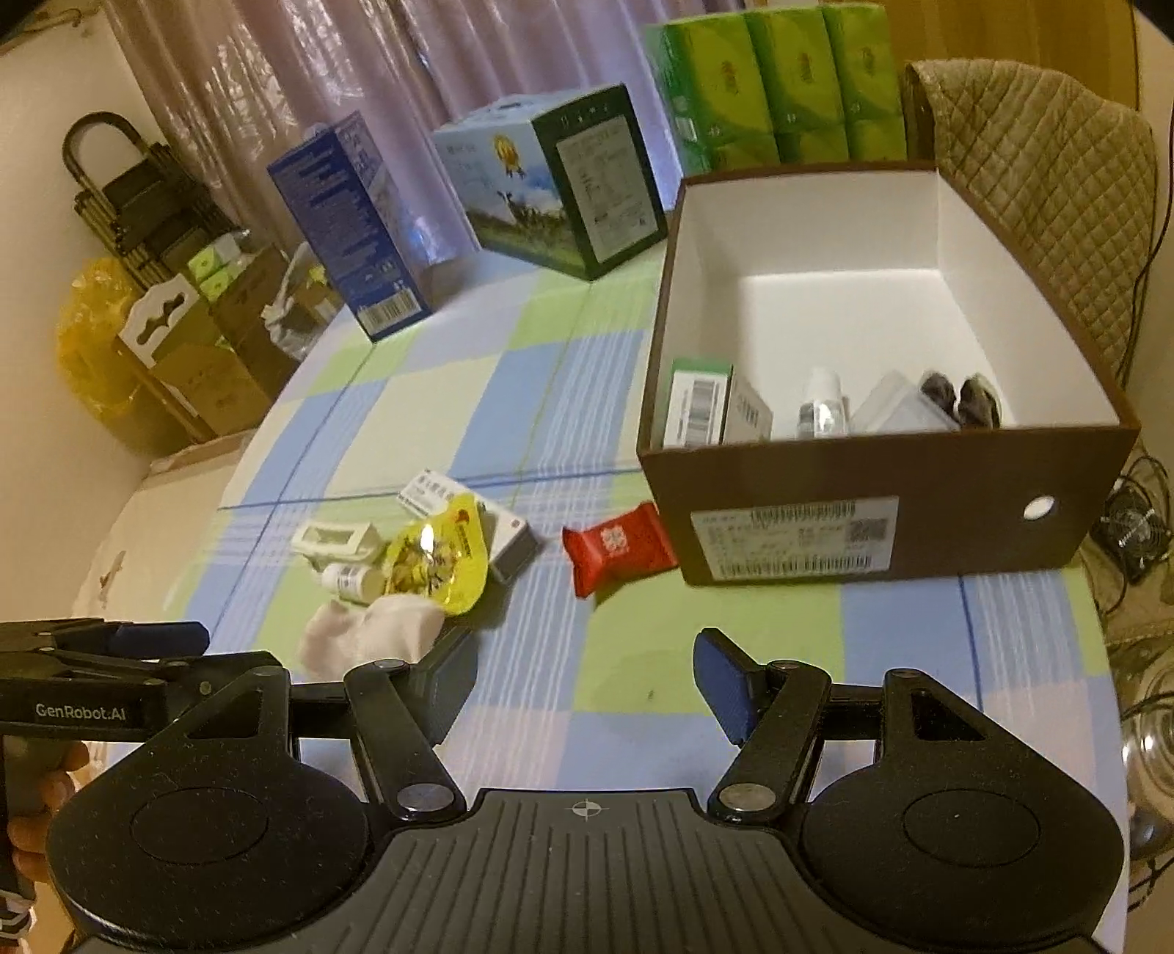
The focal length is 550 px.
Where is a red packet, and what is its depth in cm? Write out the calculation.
Position in the image: (625, 548)
Opposite edges: (608, 521), (627, 579)
Size in pixels = sqrt((627 - 608)^2 + (579 - 521)^2) = 61 px
True size ≈ 3.7 cm
Depth = focal length * true size / size in pixels = 550 * 3.7 / 61 = 33.4 cm
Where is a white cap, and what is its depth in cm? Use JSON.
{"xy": [821, 382], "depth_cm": 34.4}
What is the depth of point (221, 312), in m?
1.035
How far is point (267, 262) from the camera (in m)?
1.196
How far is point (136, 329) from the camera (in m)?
1.094
